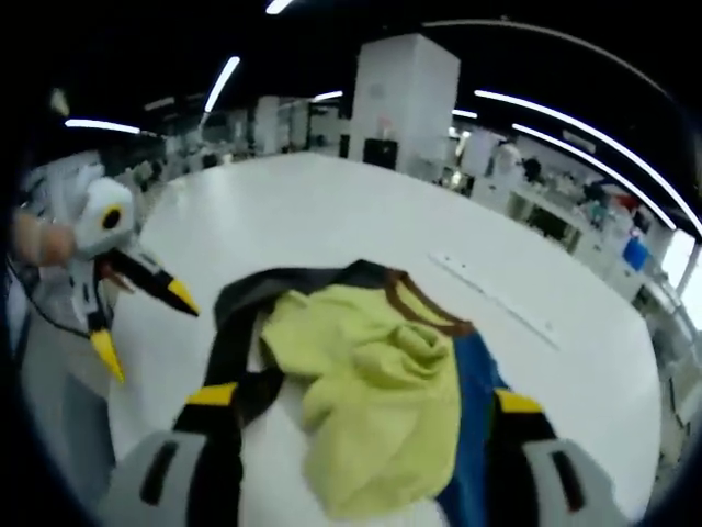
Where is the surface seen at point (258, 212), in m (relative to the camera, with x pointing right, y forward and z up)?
(-0.268, 0.538, 0.187)

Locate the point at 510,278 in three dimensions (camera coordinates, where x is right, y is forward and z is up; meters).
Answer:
(0.309, 0.404, 0.012)

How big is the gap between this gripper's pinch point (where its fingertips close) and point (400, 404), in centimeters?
4.9

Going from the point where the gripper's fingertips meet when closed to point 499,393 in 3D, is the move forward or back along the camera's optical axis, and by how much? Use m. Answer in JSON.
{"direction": "back", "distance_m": 0.044}

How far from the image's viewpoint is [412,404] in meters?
0.16

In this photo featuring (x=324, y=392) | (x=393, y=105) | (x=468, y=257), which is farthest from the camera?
(x=393, y=105)

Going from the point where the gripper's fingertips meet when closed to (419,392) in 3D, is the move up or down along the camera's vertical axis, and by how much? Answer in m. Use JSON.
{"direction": "down", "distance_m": 0.030}

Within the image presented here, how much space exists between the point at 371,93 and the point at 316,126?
357.8 cm

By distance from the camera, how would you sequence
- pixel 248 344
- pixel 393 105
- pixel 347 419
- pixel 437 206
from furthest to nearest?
pixel 393 105, pixel 437 206, pixel 248 344, pixel 347 419

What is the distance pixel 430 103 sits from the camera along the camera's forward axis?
2.06 m

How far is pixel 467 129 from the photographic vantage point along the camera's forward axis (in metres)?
4.33

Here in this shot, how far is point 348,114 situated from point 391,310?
3.26 metres

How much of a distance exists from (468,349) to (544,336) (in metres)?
0.17

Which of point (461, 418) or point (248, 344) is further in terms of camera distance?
point (248, 344)

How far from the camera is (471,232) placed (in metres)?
0.56

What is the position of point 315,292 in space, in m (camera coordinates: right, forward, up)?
(-0.061, 0.304, -0.011)

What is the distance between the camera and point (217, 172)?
3.470 ft

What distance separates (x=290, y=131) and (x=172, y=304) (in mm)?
6331

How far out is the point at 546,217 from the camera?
2.10 m

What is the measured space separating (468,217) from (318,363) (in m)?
0.68

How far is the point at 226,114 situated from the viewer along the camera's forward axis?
361.5 centimetres

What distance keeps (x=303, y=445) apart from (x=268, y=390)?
0.202ft

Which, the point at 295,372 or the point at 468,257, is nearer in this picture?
the point at 295,372

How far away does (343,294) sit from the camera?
12.19 inches

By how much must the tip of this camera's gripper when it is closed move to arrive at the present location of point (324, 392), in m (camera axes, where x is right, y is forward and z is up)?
(-0.040, 0.036, -0.029)

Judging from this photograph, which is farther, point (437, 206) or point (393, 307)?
point (437, 206)

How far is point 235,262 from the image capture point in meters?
0.35
